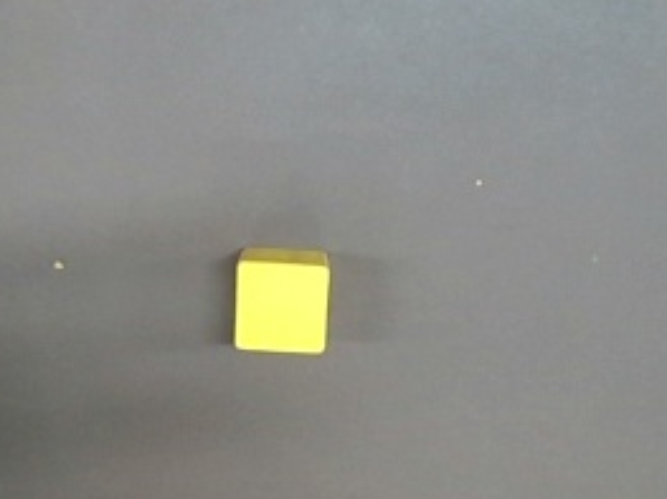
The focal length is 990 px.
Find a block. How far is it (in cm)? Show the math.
Pixel: (285, 284)
Edge pixels: (280, 350), (284, 249)
Size in pixels = √((284 − 280)² + (350 − 249)²) = 101 px
Real size ≈ 5.6 cm
Distance from the camera = focal length × real size / size in pixels = 990 × 5.6 / 101 = 54.9 cm
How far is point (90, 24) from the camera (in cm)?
53.9
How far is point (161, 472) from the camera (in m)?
0.614
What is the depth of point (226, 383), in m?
0.596
